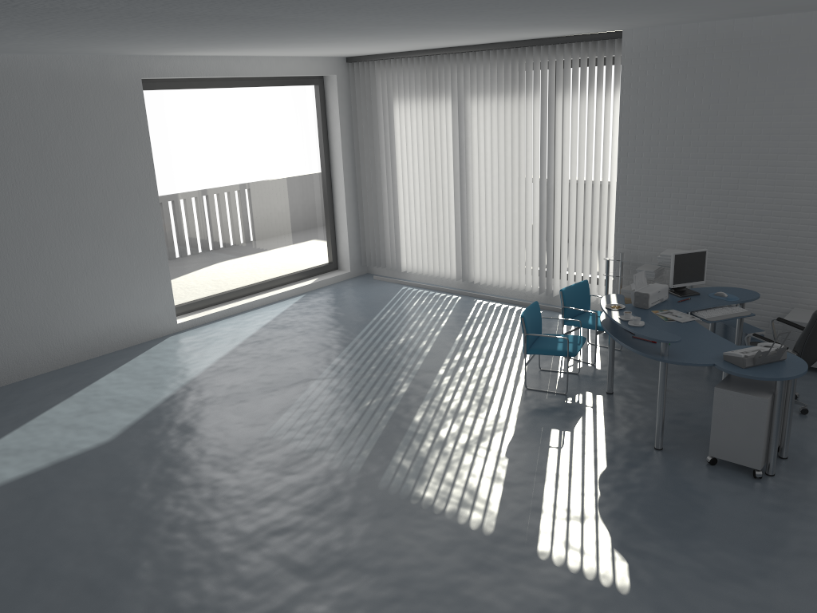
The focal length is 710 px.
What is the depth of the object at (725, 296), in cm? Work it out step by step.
Edge pixels: (709, 293), (738, 298)
Physical span ≈ 27.1 cm
Apparent span = √((738 - 709)² + (298 - 293)²) = 29 px
Depth = focal length · physical span / apparent span = 710 · 27.1 / 29 = 663.5 cm
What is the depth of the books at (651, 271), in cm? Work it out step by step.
Edge pixels: (638, 271), (666, 271)
Physical span ≈ 29.8 cm
Apparent span = 666 - 638 = 28 px
Depth = focal length · physical span / apparent span = 710 · 29.8 / 28 = 755.6 cm
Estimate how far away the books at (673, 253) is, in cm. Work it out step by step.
Edge pixels: (660, 252), (686, 252)
Physical span ≈ 26.9 cm
Apparent span = 686 - 660 = 26 px
Depth = focal length · physical span / apparent span = 710 · 26.9 / 26 = 734.6 cm
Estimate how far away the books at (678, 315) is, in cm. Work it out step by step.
Edge pixels: (655, 311), (695, 320)
Physical span ≈ 34.6 cm
Apparent span = √((695 - 655)² + (320 - 311)²) = 41 px
Depth = focal length · physical span / apparent span = 710 · 34.6 / 41 = 599.2 cm
